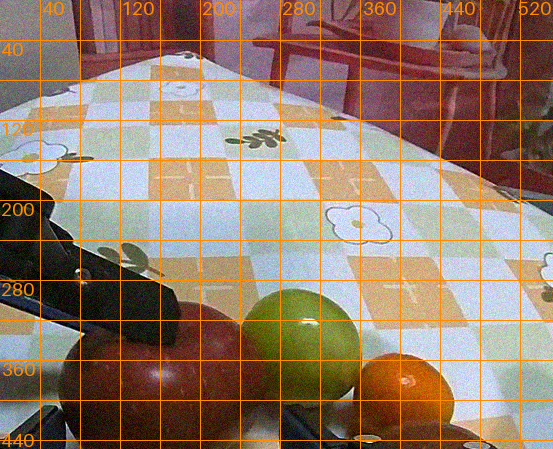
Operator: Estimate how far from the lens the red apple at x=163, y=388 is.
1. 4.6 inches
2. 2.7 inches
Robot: 1.
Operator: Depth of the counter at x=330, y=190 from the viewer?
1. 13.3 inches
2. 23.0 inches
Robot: 1.
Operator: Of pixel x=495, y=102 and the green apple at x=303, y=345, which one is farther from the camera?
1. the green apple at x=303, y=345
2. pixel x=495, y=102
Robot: 2.
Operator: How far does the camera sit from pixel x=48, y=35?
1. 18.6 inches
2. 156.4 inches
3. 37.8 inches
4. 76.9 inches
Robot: 3.
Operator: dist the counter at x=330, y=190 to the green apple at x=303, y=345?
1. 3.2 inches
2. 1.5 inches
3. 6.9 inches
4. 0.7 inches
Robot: 3.
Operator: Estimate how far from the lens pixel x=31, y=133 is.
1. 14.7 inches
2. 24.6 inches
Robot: 1.
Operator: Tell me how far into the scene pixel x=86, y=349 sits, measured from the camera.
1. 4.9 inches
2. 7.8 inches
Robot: 1.
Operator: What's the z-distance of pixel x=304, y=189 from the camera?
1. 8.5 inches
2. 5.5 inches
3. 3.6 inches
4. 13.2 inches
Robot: 4.
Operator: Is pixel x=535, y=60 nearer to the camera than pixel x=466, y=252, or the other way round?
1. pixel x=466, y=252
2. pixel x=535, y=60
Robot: 1.
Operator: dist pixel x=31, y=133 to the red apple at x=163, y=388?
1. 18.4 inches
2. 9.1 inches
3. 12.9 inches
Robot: 3.
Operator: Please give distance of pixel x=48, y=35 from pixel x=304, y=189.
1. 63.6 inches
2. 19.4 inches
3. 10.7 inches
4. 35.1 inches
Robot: 4.
